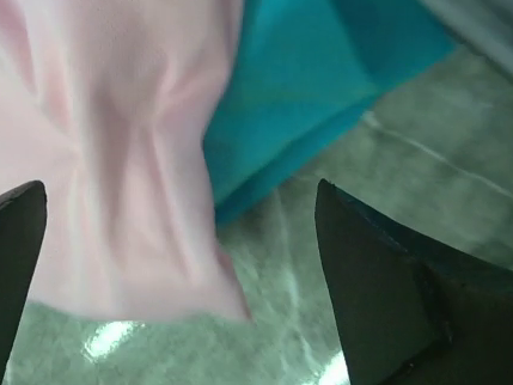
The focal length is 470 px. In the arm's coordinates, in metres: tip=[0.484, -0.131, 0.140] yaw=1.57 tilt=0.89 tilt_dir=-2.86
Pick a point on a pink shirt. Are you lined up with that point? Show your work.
Pink shirt: pixel (43, 92)
Spot straight below the gripper: (212, 182)
Error right in the picture ≈ -0.065 m
Error up in the picture ≈ 0.036 m
Picture right, in the arm's axes = (cos(yaw), sin(yaw)) = (cos(1.57), sin(1.57)) = (0.001, 1.000)
Picture up, in the arm's axes = (-sin(yaw), cos(yaw)) = (-1.000, 0.001)
Move = error right × picture right + error up × picture up = -0.065 × (0.001, 1.000) + 0.036 × (-1.000, 0.001) = (-0.036, -0.065) m
Goal = tip + move = (0.484, -0.131) + (-0.036, -0.065) = (0.448, -0.196) m
Distance to move = √((-0.036)² + (-0.065)²) = 0.074 m
Lined up (within 0.02 m)? 0.074 ≥ 0.02, so no
